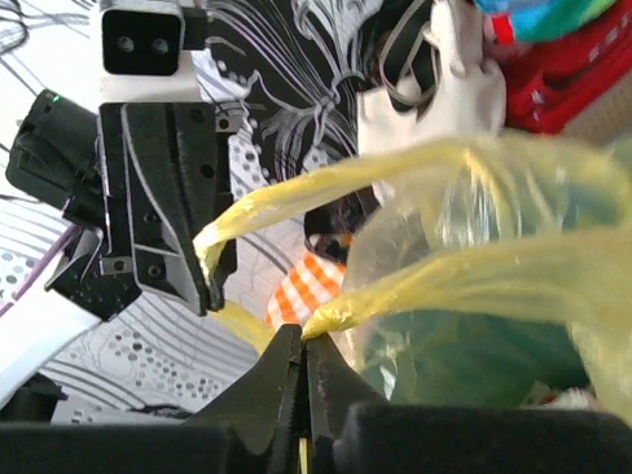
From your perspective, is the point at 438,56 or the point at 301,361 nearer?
the point at 301,361

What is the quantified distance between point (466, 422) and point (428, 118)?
0.729 metres

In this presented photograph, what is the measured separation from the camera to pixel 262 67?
0.789m

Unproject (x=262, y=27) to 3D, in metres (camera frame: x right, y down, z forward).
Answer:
(-0.081, -0.312, 0.769)

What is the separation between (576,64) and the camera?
0.566 metres

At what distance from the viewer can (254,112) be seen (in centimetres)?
80.5

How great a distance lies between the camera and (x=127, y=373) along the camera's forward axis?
0.869m

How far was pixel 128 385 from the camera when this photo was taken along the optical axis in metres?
0.876

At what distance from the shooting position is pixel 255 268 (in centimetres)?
89.4

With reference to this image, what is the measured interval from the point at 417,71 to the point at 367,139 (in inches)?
5.18

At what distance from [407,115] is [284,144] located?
205 millimetres

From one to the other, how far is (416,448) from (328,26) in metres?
0.844

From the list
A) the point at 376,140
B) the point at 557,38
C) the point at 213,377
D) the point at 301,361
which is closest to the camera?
the point at 301,361

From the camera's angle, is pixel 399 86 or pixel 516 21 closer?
pixel 516 21

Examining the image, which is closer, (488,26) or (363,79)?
(488,26)

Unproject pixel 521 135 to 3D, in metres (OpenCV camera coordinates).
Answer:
(0.240, -0.118, 0.603)

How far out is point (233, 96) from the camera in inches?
30.99

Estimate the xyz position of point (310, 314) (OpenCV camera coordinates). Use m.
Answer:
(-0.009, 0.119, 0.768)

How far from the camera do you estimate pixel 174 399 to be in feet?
3.006

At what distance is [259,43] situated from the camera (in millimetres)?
775

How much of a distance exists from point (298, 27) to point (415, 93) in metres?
0.209

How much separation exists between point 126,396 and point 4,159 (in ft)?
1.470

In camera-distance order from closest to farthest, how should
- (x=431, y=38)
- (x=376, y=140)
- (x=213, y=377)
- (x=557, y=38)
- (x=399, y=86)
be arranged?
(x=557, y=38)
(x=431, y=38)
(x=399, y=86)
(x=376, y=140)
(x=213, y=377)
